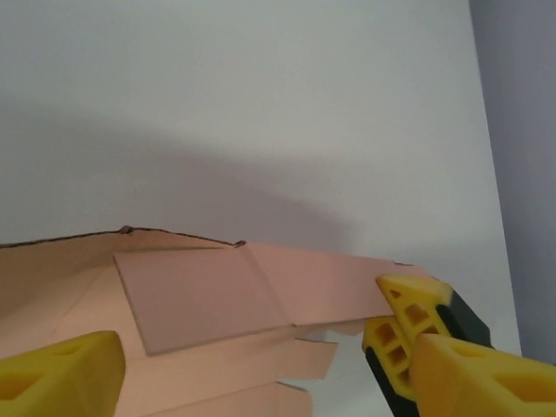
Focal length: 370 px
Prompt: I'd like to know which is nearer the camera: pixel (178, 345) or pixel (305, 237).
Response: I'd say pixel (178, 345).

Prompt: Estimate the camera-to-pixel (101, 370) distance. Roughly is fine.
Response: Estimated at 8 cm.

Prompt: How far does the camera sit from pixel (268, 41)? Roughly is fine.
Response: 34 cm from the camera.

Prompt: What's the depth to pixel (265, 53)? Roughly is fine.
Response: The camera is 33 cm from pixel (265, 53).

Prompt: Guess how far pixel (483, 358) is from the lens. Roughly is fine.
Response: Pixel (483, 358) sits about 8 cm away.

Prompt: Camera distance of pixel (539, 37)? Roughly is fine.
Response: Maybe 61 cm.

